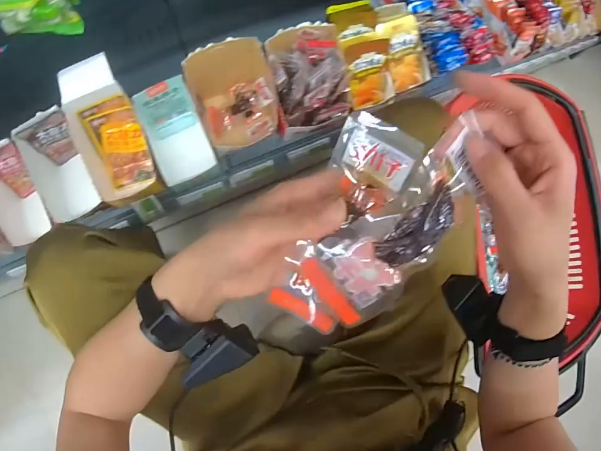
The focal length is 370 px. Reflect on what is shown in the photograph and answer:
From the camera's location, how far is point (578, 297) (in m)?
0.530

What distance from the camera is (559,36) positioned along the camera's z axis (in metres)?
0.662

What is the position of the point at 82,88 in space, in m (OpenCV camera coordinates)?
(-0.304, -0.187, 0.430)

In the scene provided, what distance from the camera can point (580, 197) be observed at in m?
0.523

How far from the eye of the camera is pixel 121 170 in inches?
22.52

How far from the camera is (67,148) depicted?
542mm

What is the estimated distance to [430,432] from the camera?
0.360 m

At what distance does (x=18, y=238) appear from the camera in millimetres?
528

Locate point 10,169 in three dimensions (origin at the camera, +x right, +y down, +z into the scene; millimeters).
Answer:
(-477, -79, 475)

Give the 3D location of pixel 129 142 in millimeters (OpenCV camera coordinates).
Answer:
(-276, -129, 545)

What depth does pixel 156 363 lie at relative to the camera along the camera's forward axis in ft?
0.936

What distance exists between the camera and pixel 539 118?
172mm
